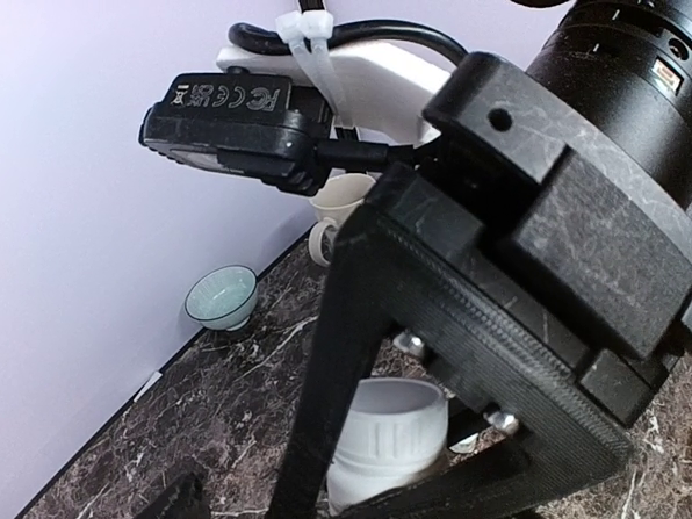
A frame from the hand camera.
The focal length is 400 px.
To drag a cursor across this photo from the marble located at x=214, y=420 to the round white cap located at x=397, y=418, which way would you move the mouse, left or right?

right

Suppose the marble located at x=214, y=420 is moved to where the round white cap located at x=397, y=418 now sits. Which way does it go in the image, left or right?

right

If a torch held at the camera lights two identical objects, which ends up lit more weakly, the round white cap located at x=397, y=418 or the marble located at x=214, y=420?

the marble

